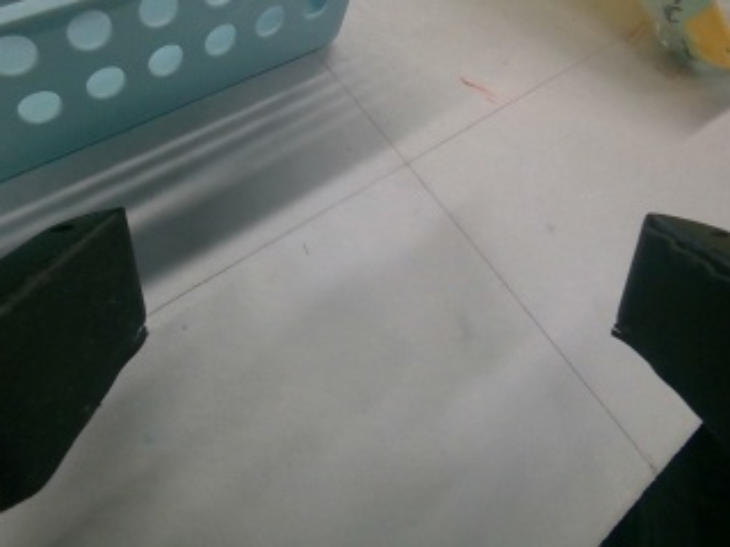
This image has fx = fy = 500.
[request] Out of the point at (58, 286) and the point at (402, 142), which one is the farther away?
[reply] point at (402, 142)
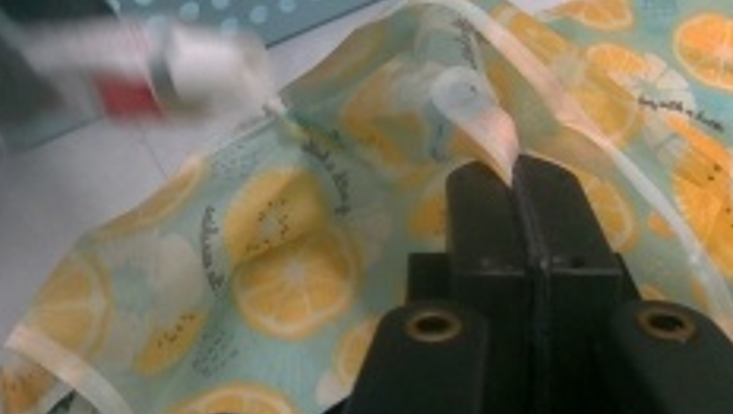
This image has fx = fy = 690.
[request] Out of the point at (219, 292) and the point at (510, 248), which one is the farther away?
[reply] point at (219, 292)
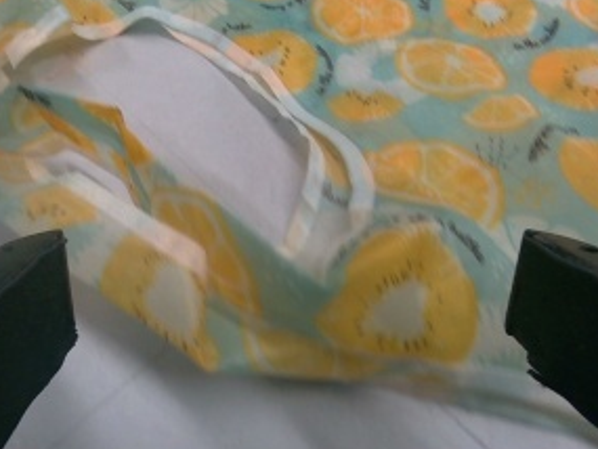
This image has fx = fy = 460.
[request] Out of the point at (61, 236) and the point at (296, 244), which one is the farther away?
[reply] point at (296, 244)
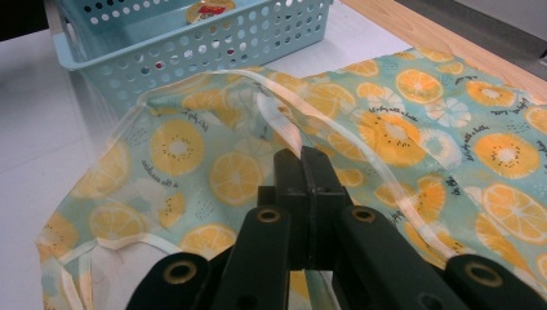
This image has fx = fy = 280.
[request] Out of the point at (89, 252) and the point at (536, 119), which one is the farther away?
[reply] point at (536, 119)
